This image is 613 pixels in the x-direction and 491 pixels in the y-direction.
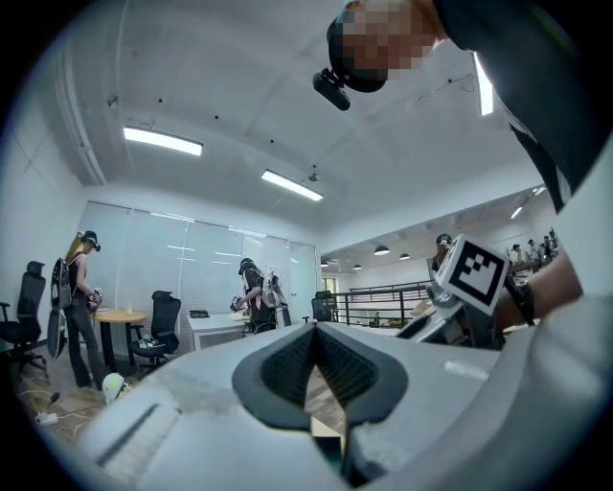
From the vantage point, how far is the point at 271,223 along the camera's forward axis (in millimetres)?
3190

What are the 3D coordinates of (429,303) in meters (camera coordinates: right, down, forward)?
(1.599, 0.735, 1.511)

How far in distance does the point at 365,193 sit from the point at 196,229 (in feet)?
11.592

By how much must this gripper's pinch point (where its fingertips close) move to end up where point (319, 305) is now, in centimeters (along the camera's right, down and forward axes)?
(19.6, 102.4, 248.4)

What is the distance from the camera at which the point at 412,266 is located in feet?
15.458

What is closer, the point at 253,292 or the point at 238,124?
the point at 253,292

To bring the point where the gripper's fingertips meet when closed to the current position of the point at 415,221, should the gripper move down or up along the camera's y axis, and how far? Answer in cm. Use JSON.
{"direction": "up", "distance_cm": 53.3}

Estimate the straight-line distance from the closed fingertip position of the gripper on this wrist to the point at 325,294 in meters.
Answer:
2.746

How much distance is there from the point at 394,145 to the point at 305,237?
2.874 metres

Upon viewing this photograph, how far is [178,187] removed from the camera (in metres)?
2.010

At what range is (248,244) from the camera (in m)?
2.735

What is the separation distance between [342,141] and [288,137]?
965 mm

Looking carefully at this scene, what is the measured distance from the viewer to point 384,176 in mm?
2775

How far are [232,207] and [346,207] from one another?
8.609ft

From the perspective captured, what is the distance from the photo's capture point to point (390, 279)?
15.203ft

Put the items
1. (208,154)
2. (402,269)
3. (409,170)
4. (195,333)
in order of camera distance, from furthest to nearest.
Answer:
(402,269) → (409,170) → (208,154) → (195,333)

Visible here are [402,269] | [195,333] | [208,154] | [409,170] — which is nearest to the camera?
[195,333]

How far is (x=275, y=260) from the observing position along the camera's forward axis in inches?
119.97

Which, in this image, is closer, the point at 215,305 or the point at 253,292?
the point at 253,292

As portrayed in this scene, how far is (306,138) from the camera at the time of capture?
2.198 metres

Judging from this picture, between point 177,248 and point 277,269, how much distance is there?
6.250ft

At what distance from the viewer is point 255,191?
3.067 m

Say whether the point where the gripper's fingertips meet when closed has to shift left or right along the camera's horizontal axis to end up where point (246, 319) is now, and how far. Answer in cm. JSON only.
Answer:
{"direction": "left", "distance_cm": 80.6}

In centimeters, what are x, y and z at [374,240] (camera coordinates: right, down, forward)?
(138.7, -16.4, 290.3)

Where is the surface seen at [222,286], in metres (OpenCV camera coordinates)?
(-1.471, 0.658, 2.226)

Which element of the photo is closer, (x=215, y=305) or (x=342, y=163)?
(x=215, y=305)

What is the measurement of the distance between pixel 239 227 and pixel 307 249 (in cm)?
176.0
